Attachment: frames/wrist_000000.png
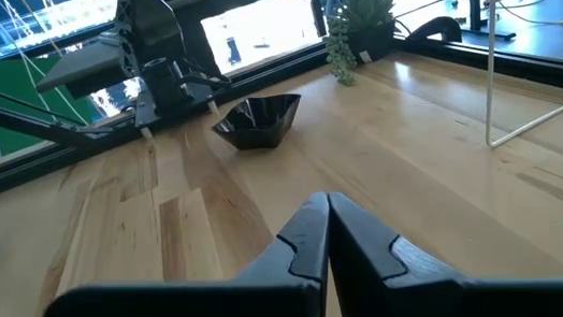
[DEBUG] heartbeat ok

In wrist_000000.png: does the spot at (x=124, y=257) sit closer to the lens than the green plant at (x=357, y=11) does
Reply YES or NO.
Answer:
YES
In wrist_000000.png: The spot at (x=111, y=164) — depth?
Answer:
The spot at (x=111, y=164) sits about 49.1 cm away.
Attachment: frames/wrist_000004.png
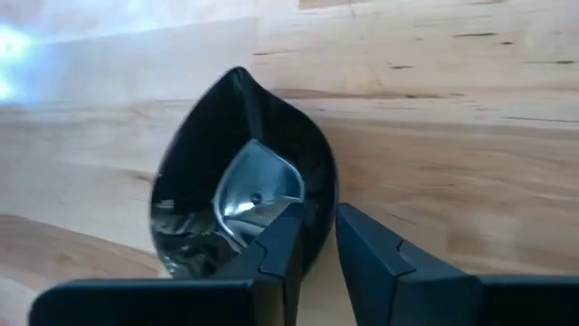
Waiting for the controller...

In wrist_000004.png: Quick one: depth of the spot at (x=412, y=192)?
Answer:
11.8 cm or so.
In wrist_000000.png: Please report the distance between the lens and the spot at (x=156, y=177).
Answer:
Approximately 42.3 cm.
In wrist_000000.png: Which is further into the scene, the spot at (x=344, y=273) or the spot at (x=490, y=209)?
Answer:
The spot at (x=490, y=209), by depth.
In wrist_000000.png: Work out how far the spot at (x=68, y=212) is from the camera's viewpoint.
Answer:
I'd say 41.1 cm.
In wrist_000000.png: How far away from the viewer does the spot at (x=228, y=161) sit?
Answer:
40.5 cm, roughly.
